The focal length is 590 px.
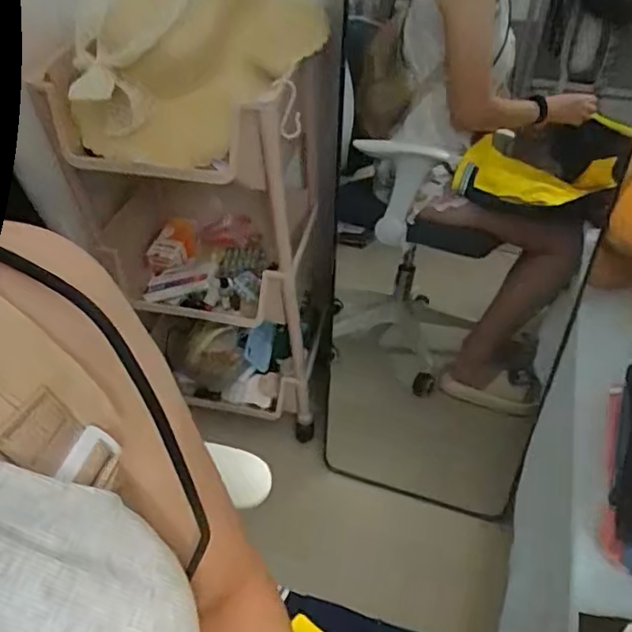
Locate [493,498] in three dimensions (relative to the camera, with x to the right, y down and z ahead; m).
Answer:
(0.511, 0.527, 1.693)

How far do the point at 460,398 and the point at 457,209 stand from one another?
1.844 ft

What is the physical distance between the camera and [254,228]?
122.3 cm

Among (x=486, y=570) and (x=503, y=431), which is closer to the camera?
(x=486, y=570)

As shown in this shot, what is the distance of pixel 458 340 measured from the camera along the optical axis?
77.74 inches

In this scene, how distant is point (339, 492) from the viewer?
50.77 inches

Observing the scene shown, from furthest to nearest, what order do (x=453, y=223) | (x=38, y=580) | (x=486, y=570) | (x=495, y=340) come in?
(x=495, y=340), (x=453, y=223), (x=486, y=570), (x=38, y=580)

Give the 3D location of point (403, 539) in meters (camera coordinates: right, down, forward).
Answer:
(0.185, 0.472, 1.243)

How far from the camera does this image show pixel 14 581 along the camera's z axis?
7.89 inches

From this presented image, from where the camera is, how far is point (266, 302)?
104.9cm

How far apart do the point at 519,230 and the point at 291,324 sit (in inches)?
29.56

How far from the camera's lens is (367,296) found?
7.272ft

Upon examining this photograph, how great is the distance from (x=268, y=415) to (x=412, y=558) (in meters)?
0.425

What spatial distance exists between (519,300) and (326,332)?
0.656 m

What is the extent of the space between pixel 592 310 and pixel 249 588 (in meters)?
0.725

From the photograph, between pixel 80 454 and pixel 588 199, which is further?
pixel 588 199

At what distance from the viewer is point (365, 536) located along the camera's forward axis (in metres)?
1.266

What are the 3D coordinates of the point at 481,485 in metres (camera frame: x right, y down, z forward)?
(0.482, 0.493, 1.710)

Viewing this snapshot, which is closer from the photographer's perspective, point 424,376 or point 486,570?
point 486,570

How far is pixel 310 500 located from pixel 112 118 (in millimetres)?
883

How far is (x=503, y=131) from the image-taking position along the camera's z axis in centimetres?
195.9

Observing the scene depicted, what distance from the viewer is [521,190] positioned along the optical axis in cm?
146.6

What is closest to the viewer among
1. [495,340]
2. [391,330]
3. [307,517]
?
[307,517]
